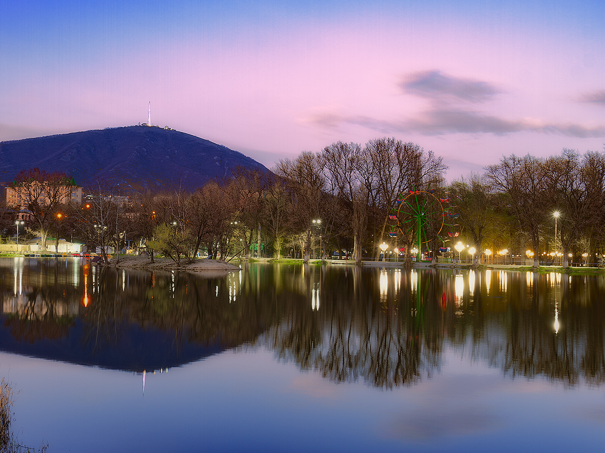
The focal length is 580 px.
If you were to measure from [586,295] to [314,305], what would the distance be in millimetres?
18772

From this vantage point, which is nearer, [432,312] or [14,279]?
[432,312]

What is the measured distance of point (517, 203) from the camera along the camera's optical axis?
79.6m

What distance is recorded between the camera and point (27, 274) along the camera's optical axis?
45879 mm

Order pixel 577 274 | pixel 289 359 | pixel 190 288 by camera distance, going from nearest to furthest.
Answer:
1. pixel 289 359
2. pixel 190 288
3. pixel 577 274

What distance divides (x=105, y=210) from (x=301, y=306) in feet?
177

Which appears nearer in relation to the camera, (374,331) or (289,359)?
(289,359)

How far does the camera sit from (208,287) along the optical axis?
122ft

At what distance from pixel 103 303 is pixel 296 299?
10213 millimetres

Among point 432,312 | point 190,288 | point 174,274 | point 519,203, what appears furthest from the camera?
point 519,203

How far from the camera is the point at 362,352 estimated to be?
17.2 metres

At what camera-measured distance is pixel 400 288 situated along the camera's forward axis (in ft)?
130

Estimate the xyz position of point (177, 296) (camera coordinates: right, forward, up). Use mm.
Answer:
(-6762, 30959, -3808)

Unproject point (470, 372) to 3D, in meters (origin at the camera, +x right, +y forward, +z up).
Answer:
(4.29, 15.25, -3.77)

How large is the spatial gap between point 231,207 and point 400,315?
54.1m

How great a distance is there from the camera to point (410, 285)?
141 feet

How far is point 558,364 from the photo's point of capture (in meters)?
16.3

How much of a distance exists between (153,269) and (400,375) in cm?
4795

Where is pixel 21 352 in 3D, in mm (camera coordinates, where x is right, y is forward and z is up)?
(-8274, 16575, -3725)

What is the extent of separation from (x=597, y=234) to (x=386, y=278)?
42.4 m

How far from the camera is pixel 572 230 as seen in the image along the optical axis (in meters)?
73.8

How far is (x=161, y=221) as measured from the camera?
2681 inches

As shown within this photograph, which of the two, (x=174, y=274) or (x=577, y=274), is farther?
(x=577, y=274)
